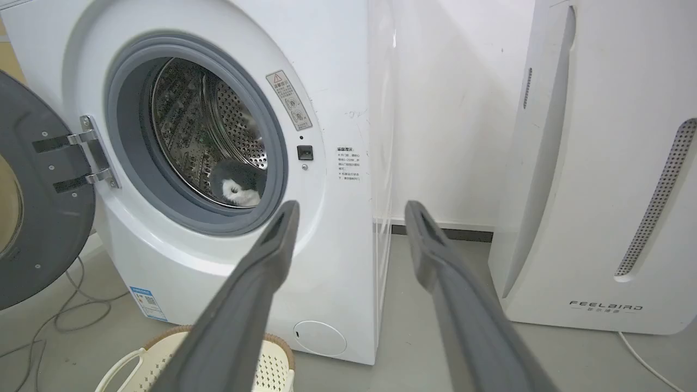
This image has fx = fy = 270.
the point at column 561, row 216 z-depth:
18.9 in
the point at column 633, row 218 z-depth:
17.6 in
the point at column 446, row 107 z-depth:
30.0 in
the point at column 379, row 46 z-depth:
14.6 in
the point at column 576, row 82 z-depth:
15.3 in
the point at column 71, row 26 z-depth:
14.5 in
